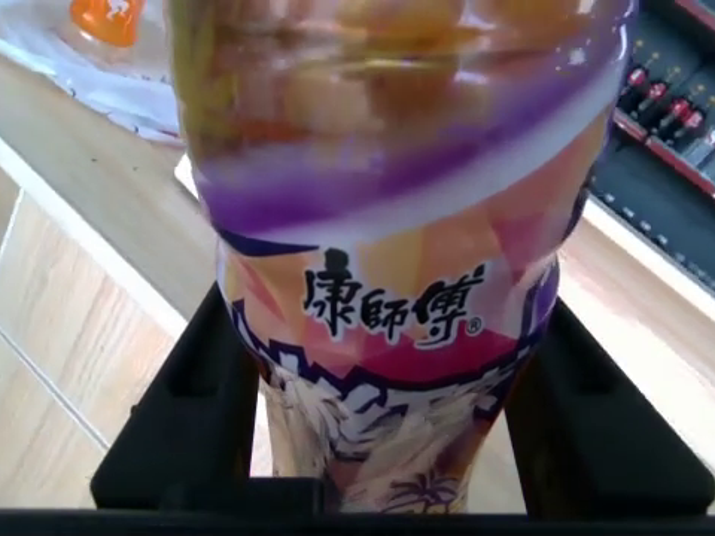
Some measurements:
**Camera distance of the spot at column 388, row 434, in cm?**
8.5 centimetres.

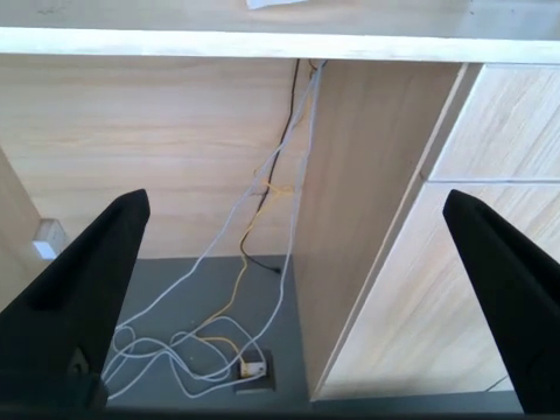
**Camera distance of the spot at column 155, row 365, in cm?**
108.6 centimetres.

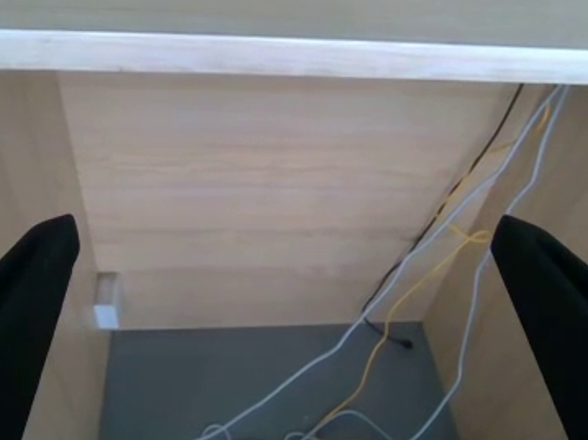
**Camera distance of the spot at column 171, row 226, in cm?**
102.2 centimetres.

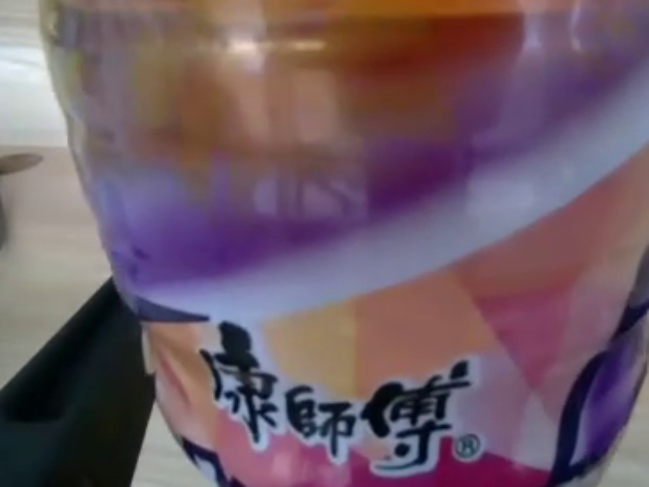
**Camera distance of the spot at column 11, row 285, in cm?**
35.9 centimetres.

